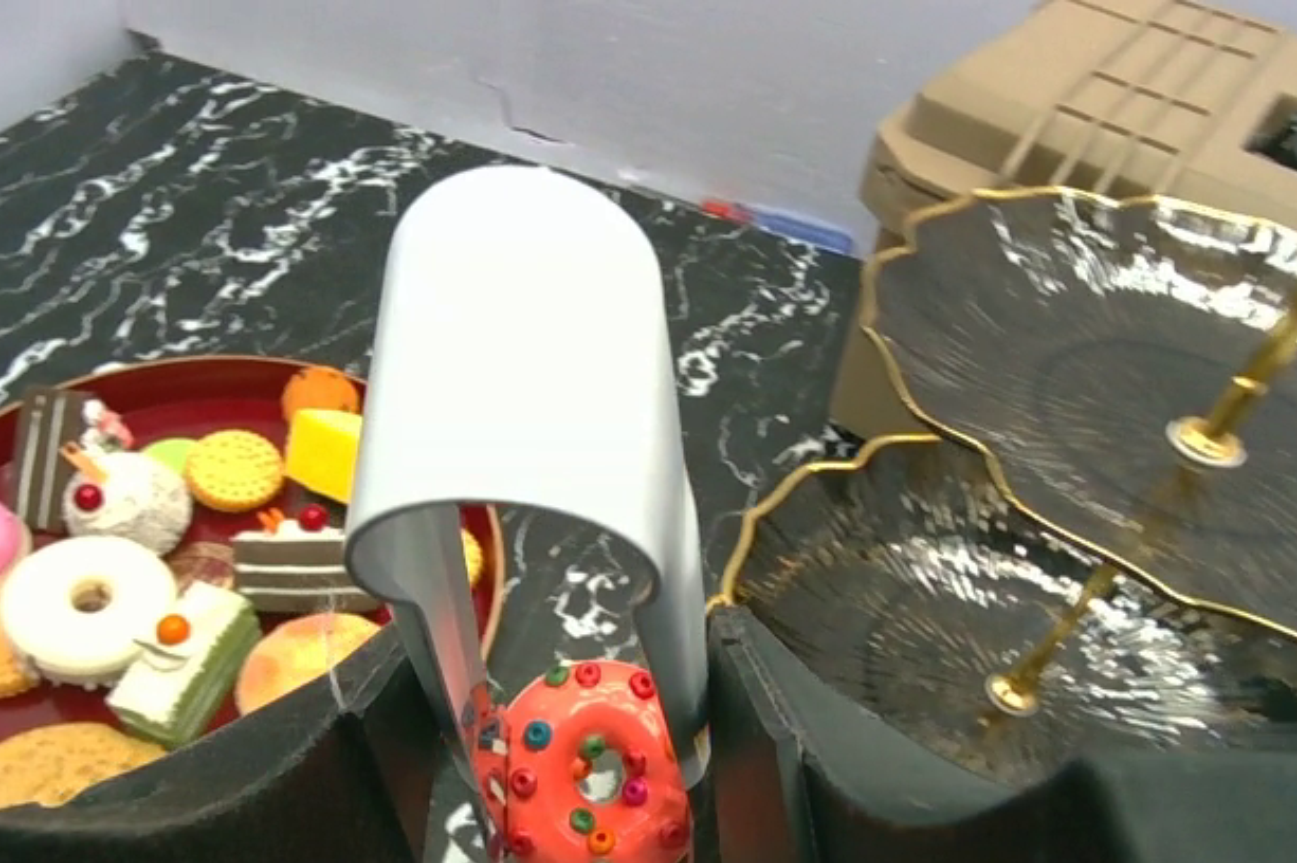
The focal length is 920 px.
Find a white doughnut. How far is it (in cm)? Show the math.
Position in the image: (70, 639)
Endpoints: (33, 671), (127, 539)
Size in the image = sqrt((127 - 33)^2 + (671 - 539)^2) = 162 px
Physical size ≈ 6.8 cm
Depth = focal length * physical size / size in the image = 920 * 6.8 / 162 = 38.6 cm
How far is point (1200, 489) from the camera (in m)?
0.209
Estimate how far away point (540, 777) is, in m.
0.139
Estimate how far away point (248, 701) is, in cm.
37.3
